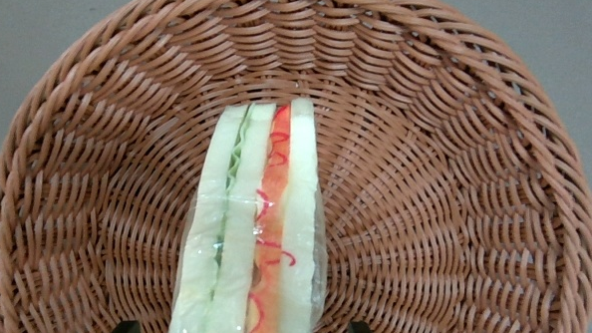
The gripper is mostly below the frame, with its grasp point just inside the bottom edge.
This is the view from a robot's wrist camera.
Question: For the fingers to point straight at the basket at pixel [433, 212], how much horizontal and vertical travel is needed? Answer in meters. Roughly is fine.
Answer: Move the gripper 0.10m to the right and 0.04m up.

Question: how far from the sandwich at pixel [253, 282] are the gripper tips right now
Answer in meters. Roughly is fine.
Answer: 0.04m, roughly.

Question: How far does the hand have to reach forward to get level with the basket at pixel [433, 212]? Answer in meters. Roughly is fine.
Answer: Approx. 0.06m.

